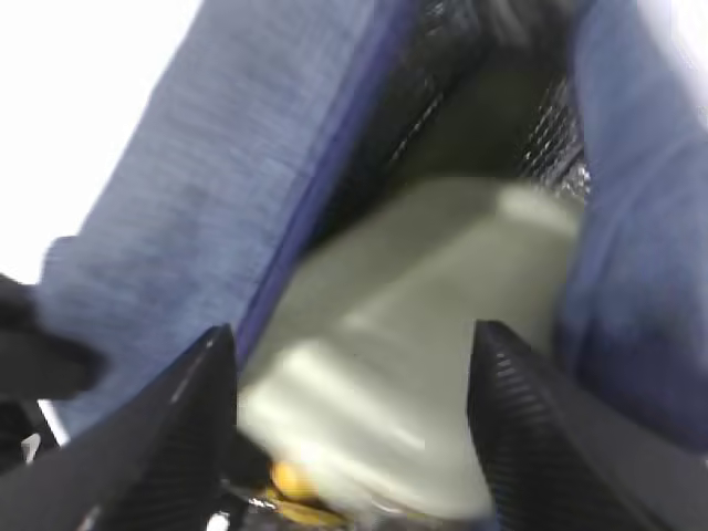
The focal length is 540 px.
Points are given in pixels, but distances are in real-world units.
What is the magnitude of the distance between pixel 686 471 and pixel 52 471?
7.8 centimetres

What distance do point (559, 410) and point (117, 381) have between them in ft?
0.49

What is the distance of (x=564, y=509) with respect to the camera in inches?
2.89

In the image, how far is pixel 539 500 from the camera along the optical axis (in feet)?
0.27

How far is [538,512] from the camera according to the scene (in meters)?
0.08

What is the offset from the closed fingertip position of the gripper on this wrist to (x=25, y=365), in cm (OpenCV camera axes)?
(-9.9, 1.1, 4.5)

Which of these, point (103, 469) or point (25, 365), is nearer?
point (103, 469)

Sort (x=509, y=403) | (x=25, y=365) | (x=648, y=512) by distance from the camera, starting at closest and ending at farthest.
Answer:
(x=648, y=512) < (x=509, y=403) < (x=25, y=365)

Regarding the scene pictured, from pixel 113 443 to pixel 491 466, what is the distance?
0.225 ft

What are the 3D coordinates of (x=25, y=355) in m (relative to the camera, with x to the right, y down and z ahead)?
(-0.100, 0.033, 0.166)

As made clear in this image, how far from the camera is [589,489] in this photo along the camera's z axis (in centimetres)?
6.6

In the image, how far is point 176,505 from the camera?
0.08m

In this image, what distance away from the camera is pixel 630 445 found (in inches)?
2.91

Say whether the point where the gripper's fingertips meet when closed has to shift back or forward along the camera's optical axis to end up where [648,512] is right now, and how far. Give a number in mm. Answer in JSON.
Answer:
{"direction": "back", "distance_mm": 63}

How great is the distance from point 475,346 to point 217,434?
54 mm

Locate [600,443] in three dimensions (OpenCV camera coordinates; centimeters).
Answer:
(3.3, 2.7, 7.4)

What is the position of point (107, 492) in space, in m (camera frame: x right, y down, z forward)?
(-0.028, 0.028, 0.063)

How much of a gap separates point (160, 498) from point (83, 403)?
126mm

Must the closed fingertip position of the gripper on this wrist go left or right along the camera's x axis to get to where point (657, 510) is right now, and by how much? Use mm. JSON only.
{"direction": "right", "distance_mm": 33}

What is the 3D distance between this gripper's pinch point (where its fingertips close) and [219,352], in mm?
31

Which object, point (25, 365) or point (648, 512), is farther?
point (25, 365)

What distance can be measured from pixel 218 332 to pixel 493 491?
6.2cm

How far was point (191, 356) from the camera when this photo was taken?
0.10 m

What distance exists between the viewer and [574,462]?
0.07 metres

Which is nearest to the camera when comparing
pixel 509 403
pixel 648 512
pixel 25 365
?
pixel 648 512

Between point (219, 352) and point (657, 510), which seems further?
point (219, 352)

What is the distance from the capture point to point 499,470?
0.332 ft
